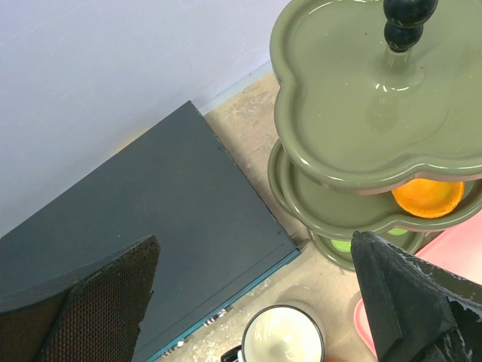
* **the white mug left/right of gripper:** Right
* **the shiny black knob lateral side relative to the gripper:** Right
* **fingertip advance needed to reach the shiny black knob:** 11.1 cm
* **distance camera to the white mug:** 35.4 cm
